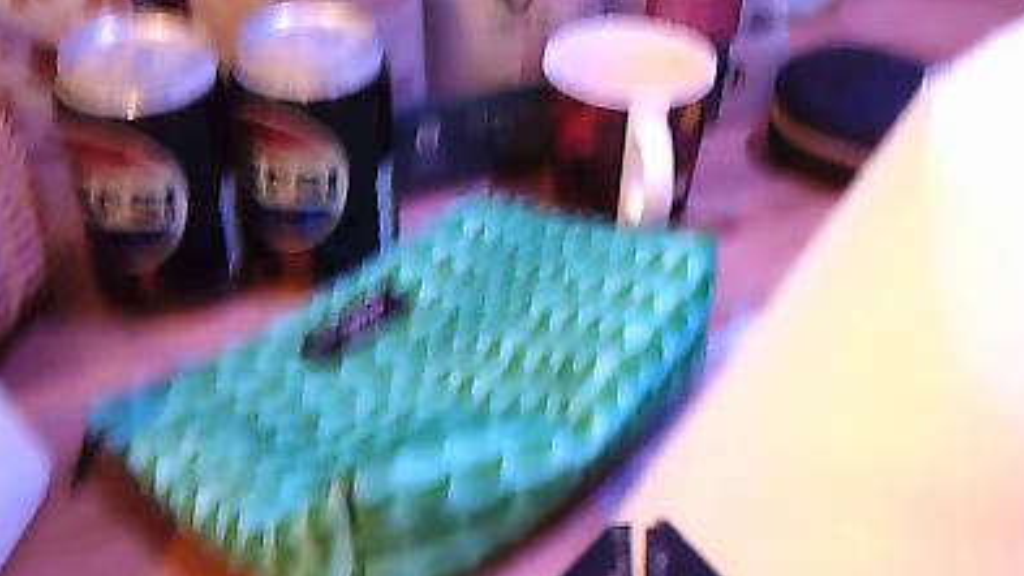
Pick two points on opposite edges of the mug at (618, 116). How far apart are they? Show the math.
Physical span ≈ 6.7 cm
Edges: (557, 102), (699, 135)
Apparent span = √((699 - 557)² + (135 - 102)²) = 146 px
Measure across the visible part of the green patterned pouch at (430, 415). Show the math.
Physical span ≈ 21.4 cm
Edges: (205, 540), (716, 258)
Apparent span = √((716 - 205)² + (540 - 258)²) = 584 px
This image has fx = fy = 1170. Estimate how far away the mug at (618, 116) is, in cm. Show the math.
Depth = focal length × physical span / apparent span = 1170 × 6.7 / 146 = 53.7 cm
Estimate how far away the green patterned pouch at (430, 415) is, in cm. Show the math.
Depth = focal length × physical span / apparent span = 1170 × 21.4 / 584 = 42.9 cm
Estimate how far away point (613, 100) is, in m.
0.53
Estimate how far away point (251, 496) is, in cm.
37.7
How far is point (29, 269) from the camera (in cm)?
46.7
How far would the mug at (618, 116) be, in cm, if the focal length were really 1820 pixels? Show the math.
Depth = focal length × physical span / apparent span = 1820 × 6.7 / 146 = 83.5 cm
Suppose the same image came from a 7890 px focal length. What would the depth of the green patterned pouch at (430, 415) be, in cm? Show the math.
Depth = focal length × physical span / apparent span = 7890 × 21.4 / 584 = 289.1 cm
